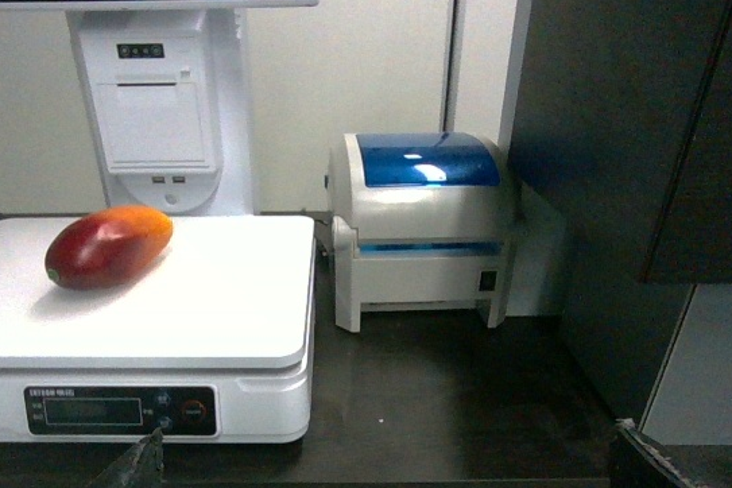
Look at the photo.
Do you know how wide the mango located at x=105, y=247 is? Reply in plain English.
The real width of the mango located at x=105, y=247 is roughly 63 mm.
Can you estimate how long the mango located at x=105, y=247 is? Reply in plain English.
Physically, the mango located at x=105, y=247 is about 109 mm in length.
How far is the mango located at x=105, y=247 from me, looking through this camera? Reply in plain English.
The z-distance from the camera to the mango located at x=105, y=247 is 417 mm.
